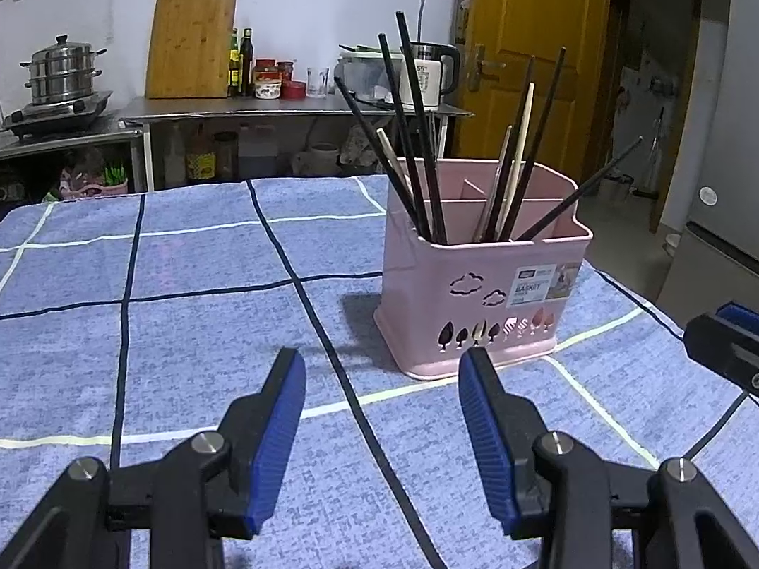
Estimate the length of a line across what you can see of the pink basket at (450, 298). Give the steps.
Real span ≈ 15.1 cm
Edge pixels: (383, 261), (572, 283)
Apparent span = √((572 - 383)² + (283 - 261)²) = 190 px
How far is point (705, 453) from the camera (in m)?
0.232
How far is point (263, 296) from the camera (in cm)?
38.3
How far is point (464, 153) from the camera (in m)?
1.676
